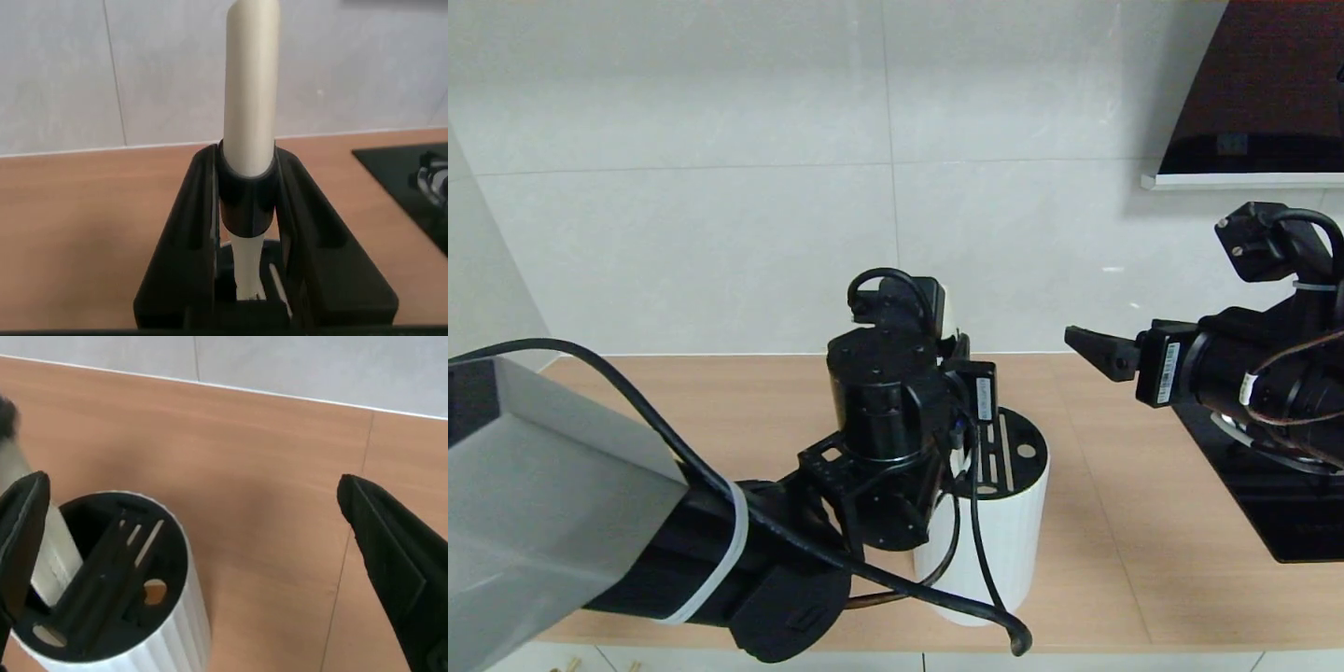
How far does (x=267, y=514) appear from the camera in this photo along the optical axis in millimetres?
570

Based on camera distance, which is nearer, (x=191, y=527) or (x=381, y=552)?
(x=381, y=552)

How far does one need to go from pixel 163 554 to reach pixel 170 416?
0.47 m

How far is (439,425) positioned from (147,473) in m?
0.47

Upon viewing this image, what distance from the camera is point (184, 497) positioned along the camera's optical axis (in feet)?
1.98

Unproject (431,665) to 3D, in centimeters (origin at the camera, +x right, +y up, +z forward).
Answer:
(4.5, -3.6, 9.2)

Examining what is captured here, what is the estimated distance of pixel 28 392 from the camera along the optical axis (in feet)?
2.61

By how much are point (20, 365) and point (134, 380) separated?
31.3 centimetres

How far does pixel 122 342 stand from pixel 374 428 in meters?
0.49

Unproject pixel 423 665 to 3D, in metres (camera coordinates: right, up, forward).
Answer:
(0.044, -0.036, 0.094)

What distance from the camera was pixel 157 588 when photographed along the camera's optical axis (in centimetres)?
29.2

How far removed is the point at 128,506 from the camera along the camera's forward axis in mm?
324

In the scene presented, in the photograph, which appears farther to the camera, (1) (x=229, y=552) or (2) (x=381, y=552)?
(1) (x=229, y=552)

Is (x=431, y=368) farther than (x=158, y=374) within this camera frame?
No

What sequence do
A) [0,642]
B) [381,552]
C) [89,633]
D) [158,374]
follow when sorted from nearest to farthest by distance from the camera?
[0,642] < [381,552] < [89,633] < [158,374]

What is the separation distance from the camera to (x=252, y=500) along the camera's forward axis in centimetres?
58.9

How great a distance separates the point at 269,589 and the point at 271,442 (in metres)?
0.28

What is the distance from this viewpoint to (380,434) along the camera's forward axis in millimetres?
647

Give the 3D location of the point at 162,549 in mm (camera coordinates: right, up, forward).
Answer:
(-50, -36, 301)

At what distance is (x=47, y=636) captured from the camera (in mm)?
259

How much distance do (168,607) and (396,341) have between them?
1.691 feet

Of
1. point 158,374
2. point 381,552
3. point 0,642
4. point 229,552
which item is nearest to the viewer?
point 0,642

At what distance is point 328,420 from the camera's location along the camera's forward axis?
668mm
